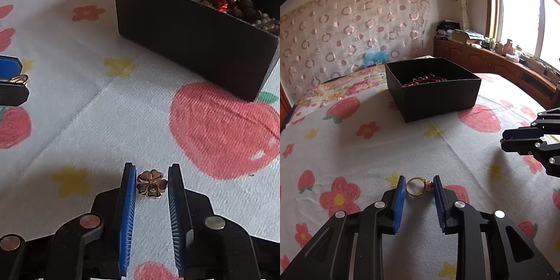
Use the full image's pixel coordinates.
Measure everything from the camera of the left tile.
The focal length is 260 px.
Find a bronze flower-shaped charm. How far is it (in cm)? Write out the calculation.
Position in the image: (152, 182)
Edges: (151, 169), (151, 197)
Apparent size = 197 - 169 = 28 px
Real size ≈ 1.4 cm
Distance from the camera = focal length × real size / apparent size = 260 × 1.4 / 28 = 13.0 cm
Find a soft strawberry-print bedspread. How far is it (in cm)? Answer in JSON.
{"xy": [237, 128], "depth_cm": 15.9}
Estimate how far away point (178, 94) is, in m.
0.18
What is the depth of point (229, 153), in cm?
14.7
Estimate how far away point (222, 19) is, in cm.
14.3
